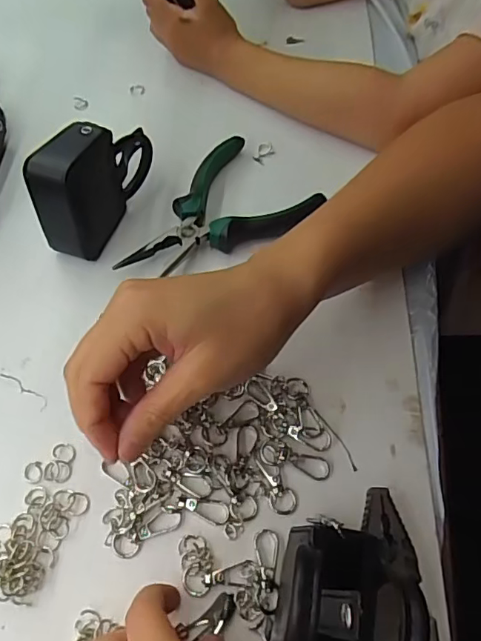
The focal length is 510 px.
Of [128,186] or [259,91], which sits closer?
[128,186]

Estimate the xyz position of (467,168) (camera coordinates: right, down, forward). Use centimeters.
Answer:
(13.0, -8.7, 31.2)

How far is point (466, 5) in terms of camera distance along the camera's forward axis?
43.5 centimetres

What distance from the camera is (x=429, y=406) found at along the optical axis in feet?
1.033

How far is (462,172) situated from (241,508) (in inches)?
9.08

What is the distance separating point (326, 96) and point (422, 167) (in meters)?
0.141

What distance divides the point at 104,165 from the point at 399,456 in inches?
10.48

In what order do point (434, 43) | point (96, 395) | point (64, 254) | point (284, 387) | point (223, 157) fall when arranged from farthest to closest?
point (434, 43) > point (223, 157) > point (64, 254) > point (284, 387) > point (96, 395)

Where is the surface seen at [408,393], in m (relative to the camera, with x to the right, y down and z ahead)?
(0.101, 0.045, 0.319)

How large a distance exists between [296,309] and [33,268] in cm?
21.4

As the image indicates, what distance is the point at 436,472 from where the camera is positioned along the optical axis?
0.295m

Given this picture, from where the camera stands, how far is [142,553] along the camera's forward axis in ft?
0.876

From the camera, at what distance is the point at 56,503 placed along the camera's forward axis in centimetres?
27.7

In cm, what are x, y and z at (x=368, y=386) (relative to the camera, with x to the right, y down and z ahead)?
(7.8, 4.1, 32.2)

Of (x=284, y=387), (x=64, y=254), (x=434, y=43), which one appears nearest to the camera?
(x=284, y=387)

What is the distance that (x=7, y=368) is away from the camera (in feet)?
1.053

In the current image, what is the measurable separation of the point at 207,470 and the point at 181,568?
53 mm

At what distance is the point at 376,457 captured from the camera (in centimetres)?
30.0

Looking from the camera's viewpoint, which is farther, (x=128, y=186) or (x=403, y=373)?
(x=128, y=186)

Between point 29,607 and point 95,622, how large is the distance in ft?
0.119

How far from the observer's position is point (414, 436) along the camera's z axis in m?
0.306

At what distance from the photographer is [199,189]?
0.381m

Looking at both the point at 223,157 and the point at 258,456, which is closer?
the point at 258,456
